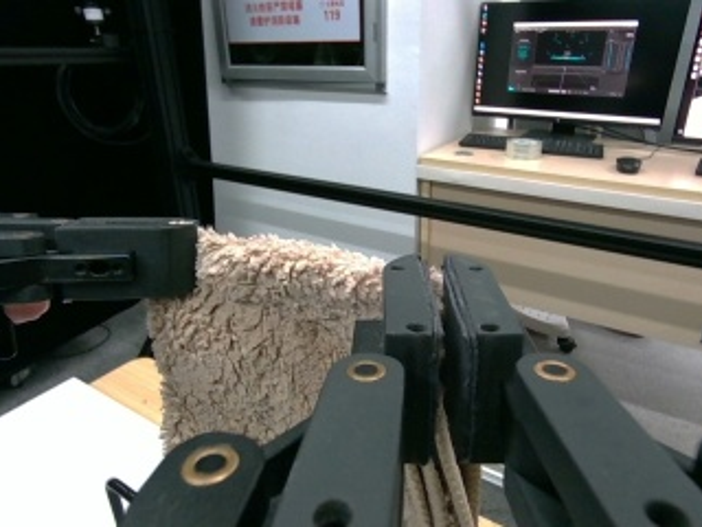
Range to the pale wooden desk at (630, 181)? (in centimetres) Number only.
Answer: 112.6
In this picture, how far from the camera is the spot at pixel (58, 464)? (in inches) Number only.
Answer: 21.8
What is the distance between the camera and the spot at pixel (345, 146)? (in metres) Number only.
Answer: 1.491
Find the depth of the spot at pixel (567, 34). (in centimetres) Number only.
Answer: 140.3
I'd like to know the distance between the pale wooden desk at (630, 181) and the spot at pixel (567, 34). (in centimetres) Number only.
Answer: 57.2
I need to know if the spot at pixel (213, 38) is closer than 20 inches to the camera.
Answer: no
